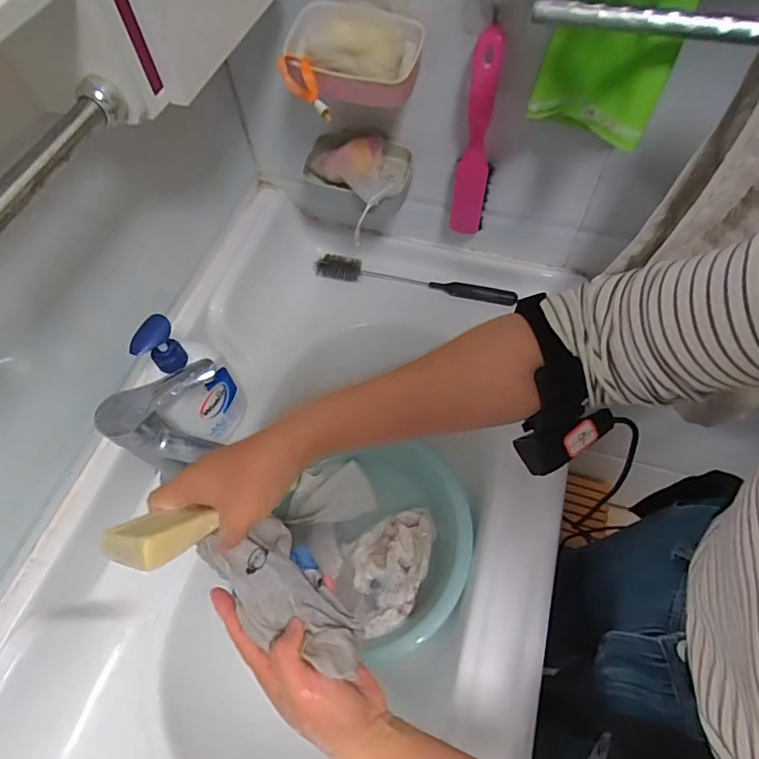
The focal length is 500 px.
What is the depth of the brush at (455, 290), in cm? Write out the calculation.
Edge pixels: (315, 263), (518, 300)
Physical size across the view ~ 29.7 cm
Size in the image = sqrt((518 - 315)**2 + (300 - 263)**2) = 206 px
Depth = focal length * physical size / size in the image = 500 * 29.7 / 206 = 72.1 cm
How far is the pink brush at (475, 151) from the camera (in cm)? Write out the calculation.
Edge pixels: (496, 18), (463, 234)
Physical size across the view ~ 24.7 cm
Size in the image = sqrt((496 - 463)**2 + (234 - 18)**2) = 219 px
Depth = focal length * physical size / size in the image = 500 * 24.7 / 219 = 56.4 cm
